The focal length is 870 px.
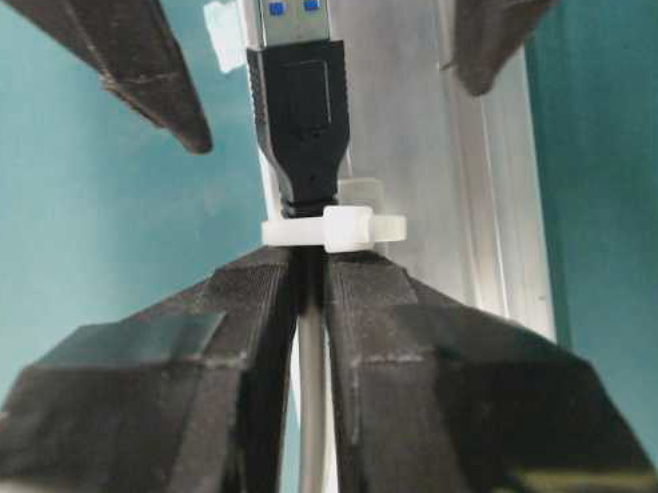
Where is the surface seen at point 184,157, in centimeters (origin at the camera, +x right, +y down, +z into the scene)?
(-3.5, -2.2, 21.3)

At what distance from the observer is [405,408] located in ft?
0.243

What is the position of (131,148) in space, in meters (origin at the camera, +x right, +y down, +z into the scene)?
(-0.048, -0.024, 0.212)

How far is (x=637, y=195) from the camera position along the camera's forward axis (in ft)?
0.720

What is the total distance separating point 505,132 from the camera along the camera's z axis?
19.4 centimetres

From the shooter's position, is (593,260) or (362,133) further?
(593,260)

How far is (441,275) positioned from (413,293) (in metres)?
0.087

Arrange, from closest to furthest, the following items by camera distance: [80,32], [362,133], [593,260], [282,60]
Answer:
[80,32] < [282,60] < [362,133] < [593,260]

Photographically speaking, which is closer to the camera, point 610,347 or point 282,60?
point 282,60

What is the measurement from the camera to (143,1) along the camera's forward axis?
0.095 m

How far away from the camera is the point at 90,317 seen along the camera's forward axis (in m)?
0.218

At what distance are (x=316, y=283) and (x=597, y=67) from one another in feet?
0.337

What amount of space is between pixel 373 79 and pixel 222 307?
100 millimetres

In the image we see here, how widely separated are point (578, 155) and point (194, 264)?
0.100 meters

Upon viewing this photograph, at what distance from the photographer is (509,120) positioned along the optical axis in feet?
0.636

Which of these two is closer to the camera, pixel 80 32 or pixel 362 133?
pixel 80 32

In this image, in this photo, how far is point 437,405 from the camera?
7.4 centimetres

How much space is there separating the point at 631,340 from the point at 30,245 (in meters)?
0.154

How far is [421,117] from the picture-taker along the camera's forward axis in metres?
0.195

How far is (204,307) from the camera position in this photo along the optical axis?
0.348 ft

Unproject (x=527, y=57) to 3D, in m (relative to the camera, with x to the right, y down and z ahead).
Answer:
(0.049, -0.047, 0.214)

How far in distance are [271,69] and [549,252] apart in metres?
0.103

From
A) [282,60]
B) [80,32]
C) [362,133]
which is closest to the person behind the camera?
[80,32]
